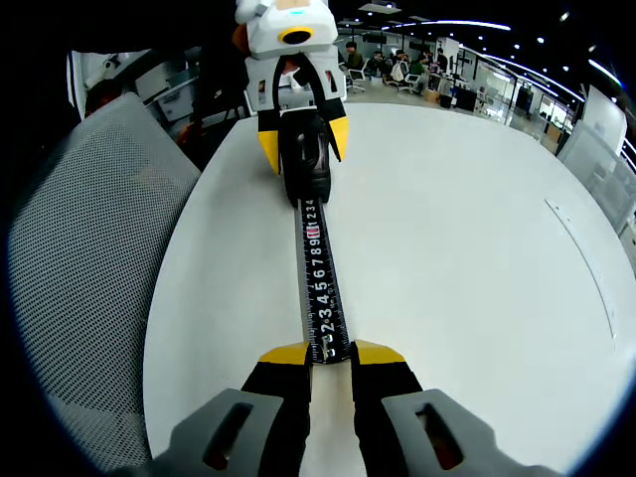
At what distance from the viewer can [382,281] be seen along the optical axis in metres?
0.155

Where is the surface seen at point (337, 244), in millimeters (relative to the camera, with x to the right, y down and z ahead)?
(10, 0, 179)

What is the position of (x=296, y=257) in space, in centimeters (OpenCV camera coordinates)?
(-2.4, 1.1, 17.3)

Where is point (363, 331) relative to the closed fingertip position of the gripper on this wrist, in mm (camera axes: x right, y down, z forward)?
(21, -3, 6)

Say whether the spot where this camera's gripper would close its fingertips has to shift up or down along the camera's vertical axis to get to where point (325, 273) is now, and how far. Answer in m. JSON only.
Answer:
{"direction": "up", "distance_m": 0.041}

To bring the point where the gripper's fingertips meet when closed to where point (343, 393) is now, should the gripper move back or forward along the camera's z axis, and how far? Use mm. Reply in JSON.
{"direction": "back", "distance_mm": 19}

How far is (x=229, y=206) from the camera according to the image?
0.734 ft

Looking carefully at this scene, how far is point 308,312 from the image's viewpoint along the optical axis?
127 millimetres

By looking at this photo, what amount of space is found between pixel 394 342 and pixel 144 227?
287 mm

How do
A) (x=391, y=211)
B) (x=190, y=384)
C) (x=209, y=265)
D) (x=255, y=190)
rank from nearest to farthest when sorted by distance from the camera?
(x=190, y=384) → (x=209, y=265) → (x=391, y=211) → (x=255, y=190)

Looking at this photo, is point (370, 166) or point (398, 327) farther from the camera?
point (370, 166)

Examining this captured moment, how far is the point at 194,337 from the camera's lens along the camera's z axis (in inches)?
5.10

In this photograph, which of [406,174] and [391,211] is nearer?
[391,211]

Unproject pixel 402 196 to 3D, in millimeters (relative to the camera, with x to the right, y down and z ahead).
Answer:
(84, -53, 217)

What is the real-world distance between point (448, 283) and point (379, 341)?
0.246 feet

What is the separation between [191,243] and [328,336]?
0.561 feet

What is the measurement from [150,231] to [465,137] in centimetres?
59.4

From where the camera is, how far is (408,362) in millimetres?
115

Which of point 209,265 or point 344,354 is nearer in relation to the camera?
point 344,354

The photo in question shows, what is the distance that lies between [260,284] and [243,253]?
0.038m

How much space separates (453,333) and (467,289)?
0.042 metres

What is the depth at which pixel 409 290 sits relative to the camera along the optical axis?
0.148 metres

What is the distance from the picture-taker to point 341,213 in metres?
0.204

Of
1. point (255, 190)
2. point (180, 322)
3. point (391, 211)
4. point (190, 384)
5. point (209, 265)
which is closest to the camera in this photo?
point (190, 384)

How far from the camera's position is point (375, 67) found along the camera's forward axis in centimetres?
346.6

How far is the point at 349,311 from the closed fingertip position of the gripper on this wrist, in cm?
2.5

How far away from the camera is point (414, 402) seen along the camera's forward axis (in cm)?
5.1
